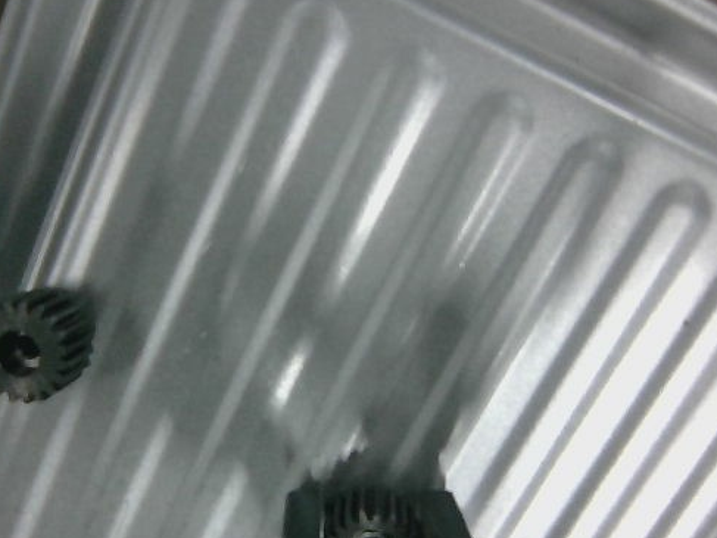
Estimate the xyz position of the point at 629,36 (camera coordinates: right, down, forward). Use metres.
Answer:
(0.051, -0.043, 0.132)

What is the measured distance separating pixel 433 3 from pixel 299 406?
3.37 inches

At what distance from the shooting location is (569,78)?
0.134 meters

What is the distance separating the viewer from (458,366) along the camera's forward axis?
0.482 ft

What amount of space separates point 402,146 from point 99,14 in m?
0.063

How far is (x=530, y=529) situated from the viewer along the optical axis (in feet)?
0.513

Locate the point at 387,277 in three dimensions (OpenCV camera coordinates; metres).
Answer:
(0.006, 0.002, 0.142)

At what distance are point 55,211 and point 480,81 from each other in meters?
0.088

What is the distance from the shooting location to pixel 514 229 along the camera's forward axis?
141 millimetres

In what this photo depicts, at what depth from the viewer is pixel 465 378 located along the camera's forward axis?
0.148 metres

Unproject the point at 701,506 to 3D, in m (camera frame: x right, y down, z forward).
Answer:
(0.077, 0.053, 0.156)

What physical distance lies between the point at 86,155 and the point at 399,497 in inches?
3.86

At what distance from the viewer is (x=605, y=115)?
13.6 cm

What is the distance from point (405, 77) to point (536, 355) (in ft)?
0.209

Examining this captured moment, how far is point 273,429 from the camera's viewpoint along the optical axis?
0.149 meters

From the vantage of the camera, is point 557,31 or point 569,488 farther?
point 569,488

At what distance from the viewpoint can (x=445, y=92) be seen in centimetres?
13.4

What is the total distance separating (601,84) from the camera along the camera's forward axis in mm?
135

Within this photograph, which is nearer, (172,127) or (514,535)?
(172,127)

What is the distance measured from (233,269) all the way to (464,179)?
5.0 cm
